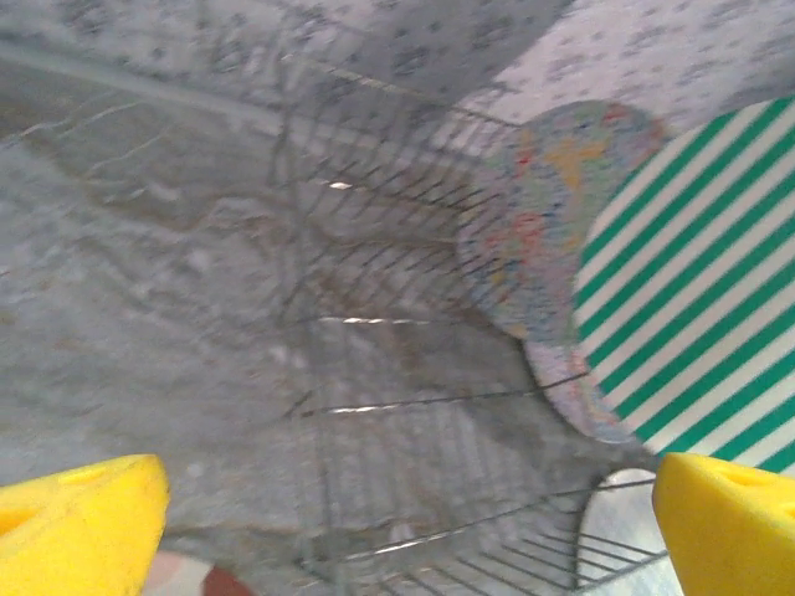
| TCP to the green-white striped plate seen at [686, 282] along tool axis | 23 centimetres |
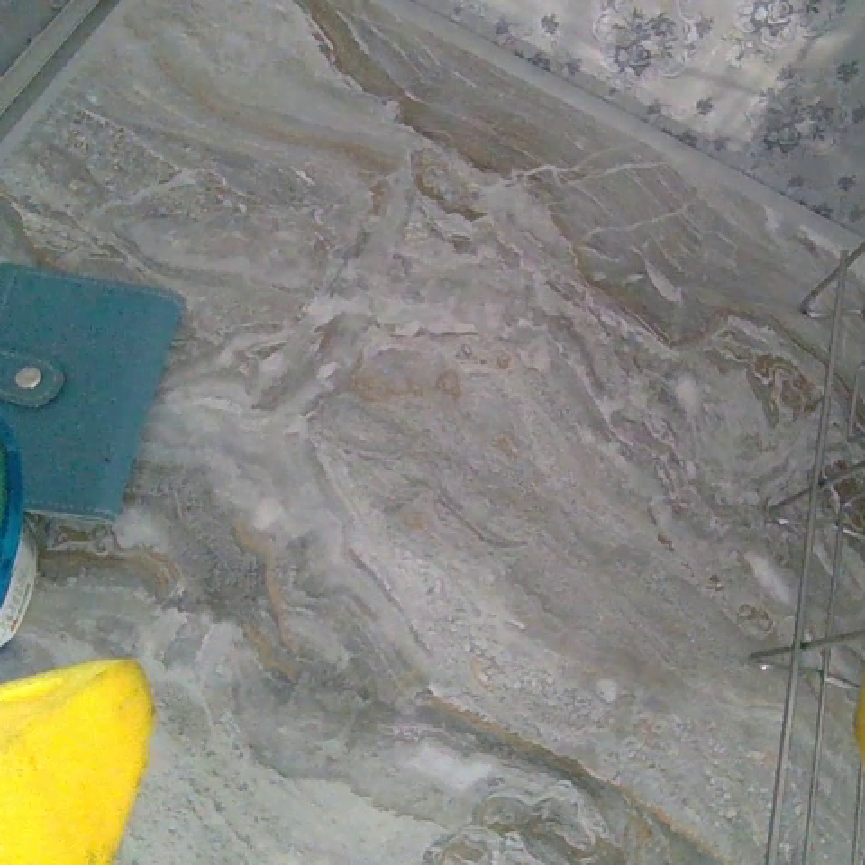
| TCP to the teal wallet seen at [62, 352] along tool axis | 21 centimetres |
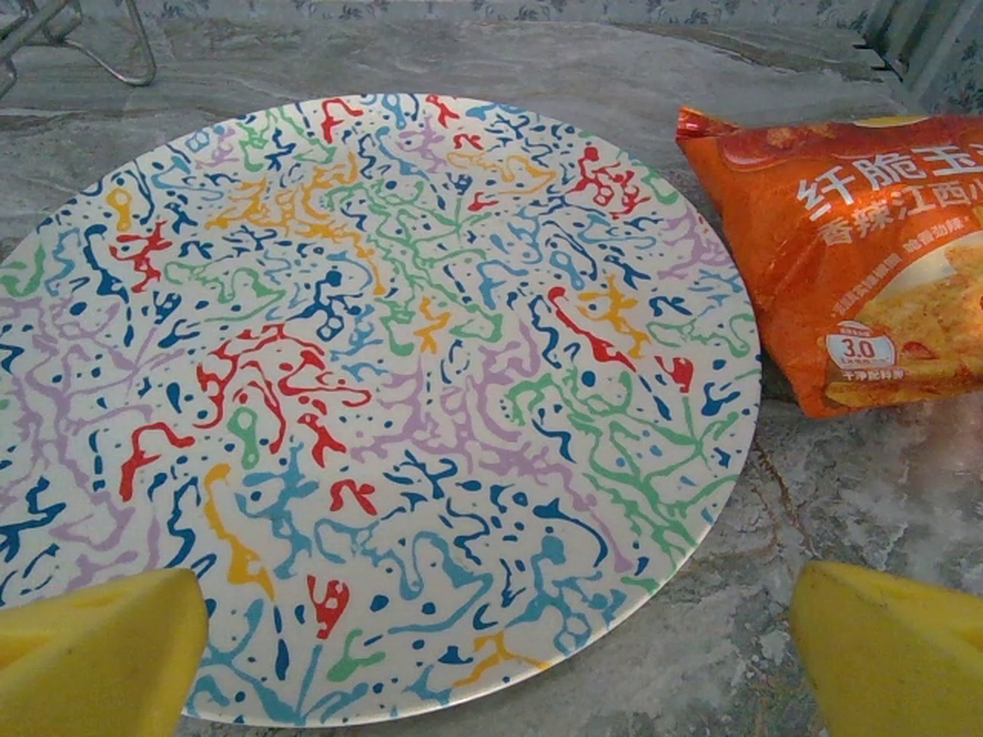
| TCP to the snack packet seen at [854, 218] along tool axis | 12 centimetres |
